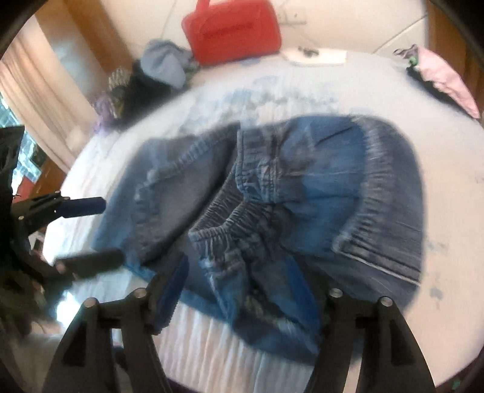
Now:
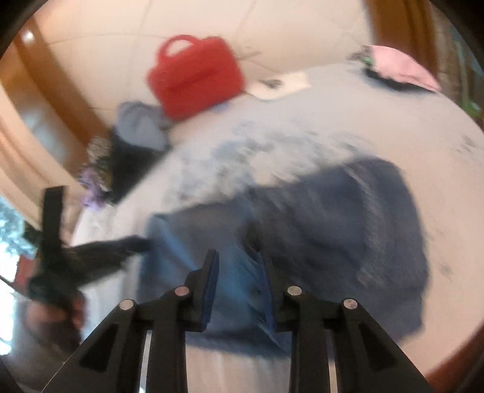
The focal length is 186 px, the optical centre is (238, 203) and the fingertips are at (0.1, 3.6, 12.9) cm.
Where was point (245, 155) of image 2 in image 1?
[256, 102]
